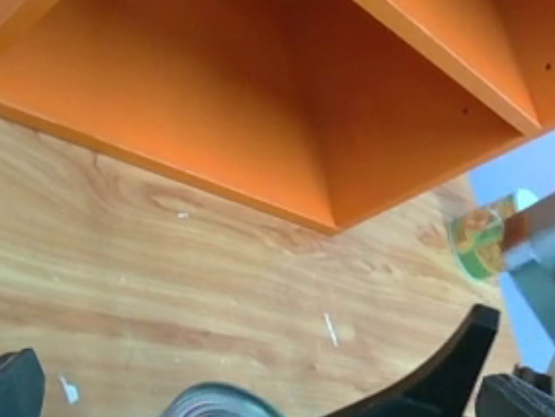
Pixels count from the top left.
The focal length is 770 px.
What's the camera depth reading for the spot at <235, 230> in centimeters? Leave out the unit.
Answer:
53.7
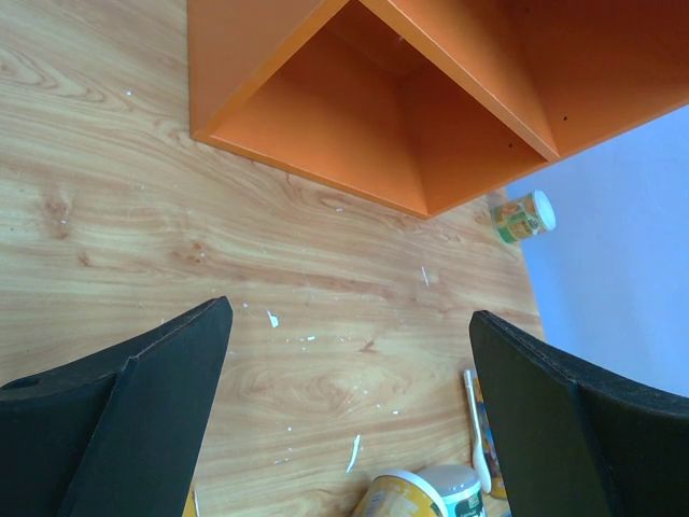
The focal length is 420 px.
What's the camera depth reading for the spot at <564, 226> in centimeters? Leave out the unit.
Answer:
84.6
